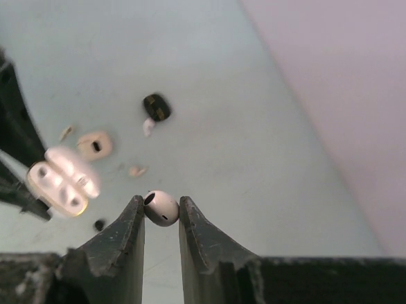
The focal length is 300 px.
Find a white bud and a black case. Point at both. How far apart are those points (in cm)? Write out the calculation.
White bud: at (163, 207), depth ≈ 14.4 cm
Black case: at (157, 108), depth ≈ 53.7 cm
Offset across the image ≈ 12.6 cm
Depth offset = 53.7 - 14.4 = 39.3 cm
Total distance = √(offset across the image² + depth offset²) = √(12.6² + 39.3²) = 41.3 cm
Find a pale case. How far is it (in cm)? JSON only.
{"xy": [95, 145], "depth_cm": 48.9}
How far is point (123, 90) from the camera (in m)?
0.556
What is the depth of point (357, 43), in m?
0.529
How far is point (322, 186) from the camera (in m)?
0.619
